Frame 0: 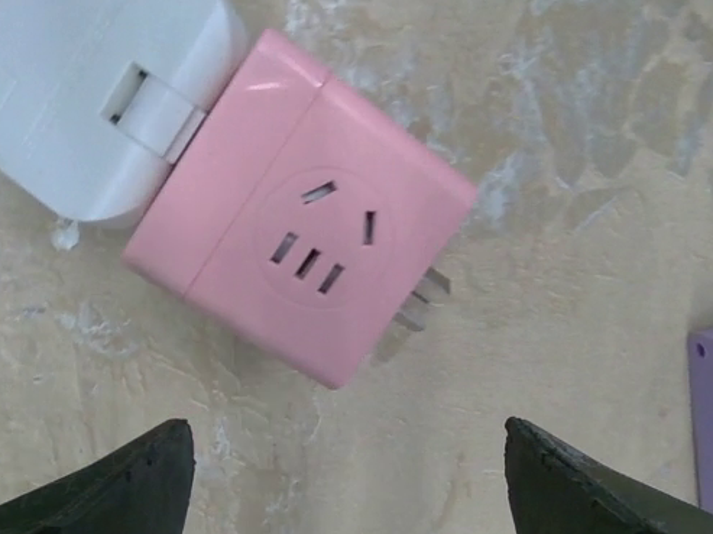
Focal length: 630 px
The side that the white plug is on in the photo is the left.
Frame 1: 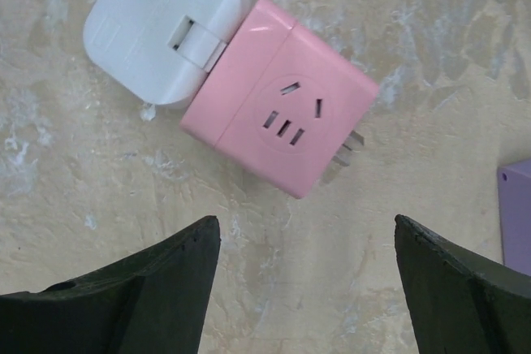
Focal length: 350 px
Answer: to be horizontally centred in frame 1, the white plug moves right.
